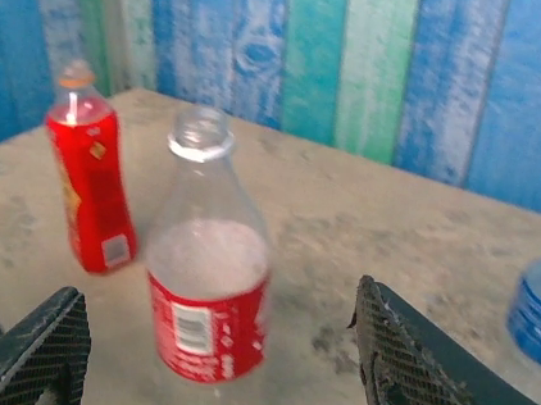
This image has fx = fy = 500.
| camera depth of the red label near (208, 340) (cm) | 26.6 |
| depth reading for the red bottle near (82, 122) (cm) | 44.1 |
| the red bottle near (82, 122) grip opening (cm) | 5.3 |
